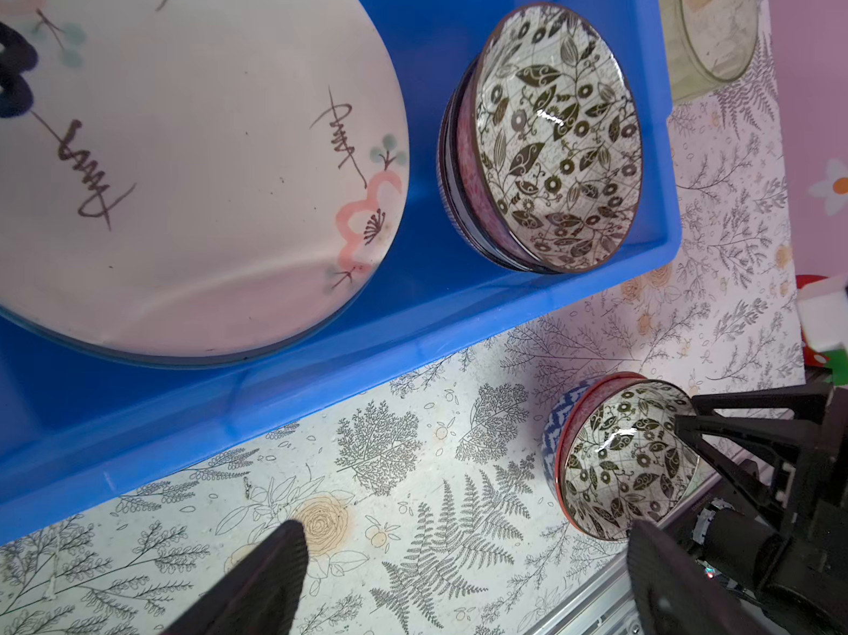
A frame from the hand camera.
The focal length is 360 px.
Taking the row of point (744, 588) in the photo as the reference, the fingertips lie above it.
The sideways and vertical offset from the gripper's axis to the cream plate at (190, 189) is 13.1 centimeters left and 6.7 centimeters up.
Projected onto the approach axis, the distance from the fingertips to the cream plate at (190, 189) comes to 12.5 centimeters.
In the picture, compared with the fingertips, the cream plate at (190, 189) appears higher.
